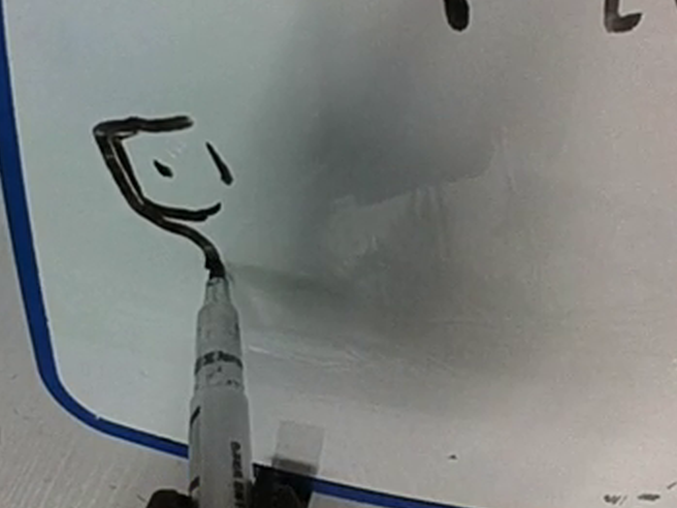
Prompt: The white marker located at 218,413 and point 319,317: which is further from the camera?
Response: Point 319,317.

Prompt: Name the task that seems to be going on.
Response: Drawing on a whiteboard

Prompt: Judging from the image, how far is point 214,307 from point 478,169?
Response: 0.06 m.

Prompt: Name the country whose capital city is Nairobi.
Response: Kenya

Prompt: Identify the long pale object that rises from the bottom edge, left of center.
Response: It is a white marker with a black tip.

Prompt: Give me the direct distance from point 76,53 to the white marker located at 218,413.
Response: 0.07 m.

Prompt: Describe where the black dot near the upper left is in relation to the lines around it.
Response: The black dot is inside the partly drawn black outline.

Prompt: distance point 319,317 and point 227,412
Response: 0.04 m.

